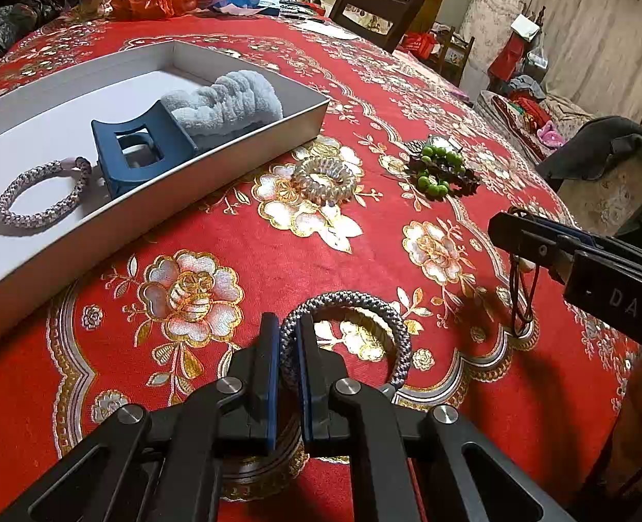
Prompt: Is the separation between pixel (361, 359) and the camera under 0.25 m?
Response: Yes

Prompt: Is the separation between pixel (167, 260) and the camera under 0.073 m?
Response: No

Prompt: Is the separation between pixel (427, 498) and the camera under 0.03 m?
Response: No

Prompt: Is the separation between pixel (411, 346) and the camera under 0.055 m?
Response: No

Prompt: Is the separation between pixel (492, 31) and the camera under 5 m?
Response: Yes

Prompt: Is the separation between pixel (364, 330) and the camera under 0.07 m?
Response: No

